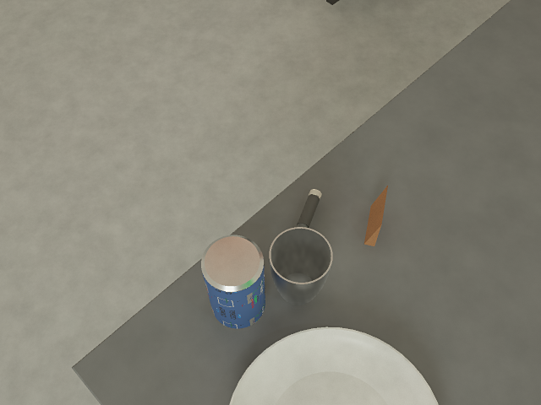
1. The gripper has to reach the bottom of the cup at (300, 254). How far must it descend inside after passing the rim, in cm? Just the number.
9.3
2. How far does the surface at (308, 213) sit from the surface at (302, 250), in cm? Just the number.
7.7
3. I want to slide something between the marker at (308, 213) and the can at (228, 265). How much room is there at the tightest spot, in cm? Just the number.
6.3
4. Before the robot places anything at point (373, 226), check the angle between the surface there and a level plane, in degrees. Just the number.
77
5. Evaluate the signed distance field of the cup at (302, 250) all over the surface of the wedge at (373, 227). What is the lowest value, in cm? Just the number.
8.2
